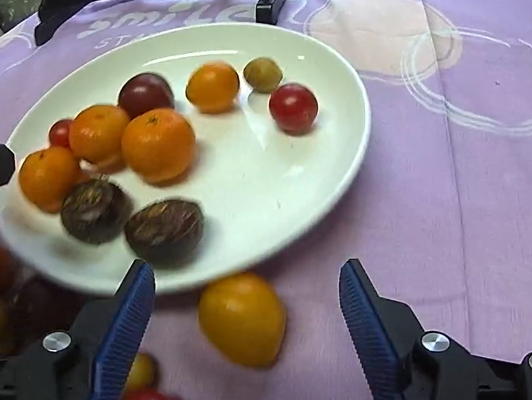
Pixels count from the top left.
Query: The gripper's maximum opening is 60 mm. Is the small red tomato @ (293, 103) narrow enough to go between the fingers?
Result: yes
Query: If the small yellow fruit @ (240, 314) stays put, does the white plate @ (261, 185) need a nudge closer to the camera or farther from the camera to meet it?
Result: closer
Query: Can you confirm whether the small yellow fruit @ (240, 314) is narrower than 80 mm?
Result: yes
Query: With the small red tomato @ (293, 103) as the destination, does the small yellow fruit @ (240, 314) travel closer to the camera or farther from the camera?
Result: farther
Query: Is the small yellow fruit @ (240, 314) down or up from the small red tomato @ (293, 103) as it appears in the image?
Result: down
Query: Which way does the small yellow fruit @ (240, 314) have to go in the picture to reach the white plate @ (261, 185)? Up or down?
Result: up
